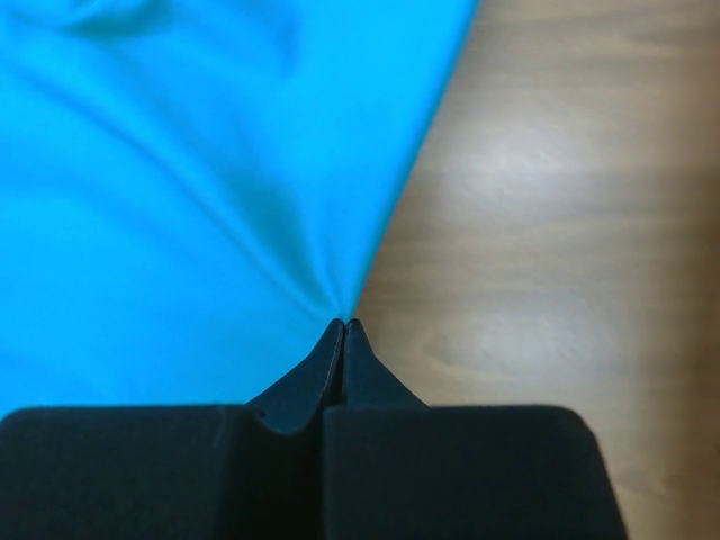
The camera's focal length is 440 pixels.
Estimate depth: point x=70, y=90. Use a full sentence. Seen from the camera, point x=70, y=90 lies at a depth of 205 millimeters.
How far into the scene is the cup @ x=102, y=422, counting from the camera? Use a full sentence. I can't spot any cup.
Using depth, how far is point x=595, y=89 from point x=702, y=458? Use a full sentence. As the crow flies, point x=595, y=89 to point x=702, y=458 is 185 millimeters.
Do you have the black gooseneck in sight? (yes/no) No.
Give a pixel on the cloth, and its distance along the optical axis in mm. x=170, y=203, 202 millimeters
